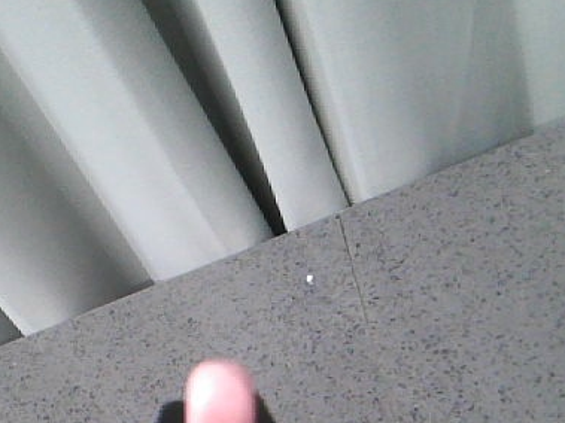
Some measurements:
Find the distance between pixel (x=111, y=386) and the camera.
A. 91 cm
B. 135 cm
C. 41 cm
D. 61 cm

C

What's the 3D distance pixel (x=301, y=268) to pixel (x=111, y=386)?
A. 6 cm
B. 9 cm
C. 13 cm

C

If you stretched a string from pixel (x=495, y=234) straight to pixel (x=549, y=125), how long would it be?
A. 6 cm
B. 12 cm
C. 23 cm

B

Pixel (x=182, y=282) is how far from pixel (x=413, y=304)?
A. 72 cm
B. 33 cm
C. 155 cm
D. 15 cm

D

